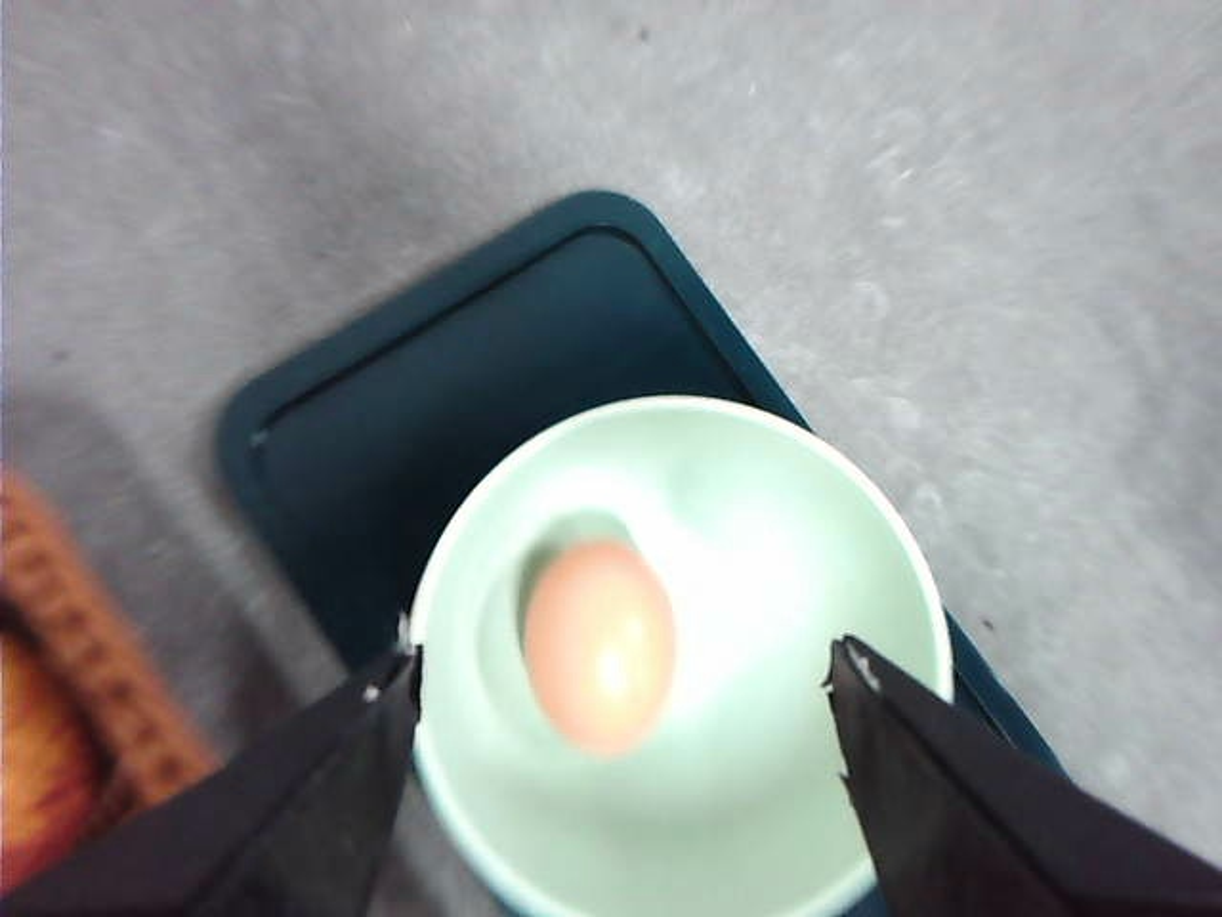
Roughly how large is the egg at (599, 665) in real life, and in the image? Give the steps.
Physical size ≈ 6.2 cm
Endpoints: (599, 541), (599, 755)
Apparent size = 755 - 541 = 214 px
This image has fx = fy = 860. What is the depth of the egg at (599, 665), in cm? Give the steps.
Distance = focal length · physical size / apparent size = 860 · 6.2 / 214 = 24.9 cm
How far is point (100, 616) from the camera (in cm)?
20.6
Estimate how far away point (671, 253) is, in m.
0.30
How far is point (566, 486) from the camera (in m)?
0.25
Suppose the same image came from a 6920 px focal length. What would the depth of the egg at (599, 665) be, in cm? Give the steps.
Distance = focal length · physical size / apparent size = 6920 · 6.2 / 214 = 200.5 cm
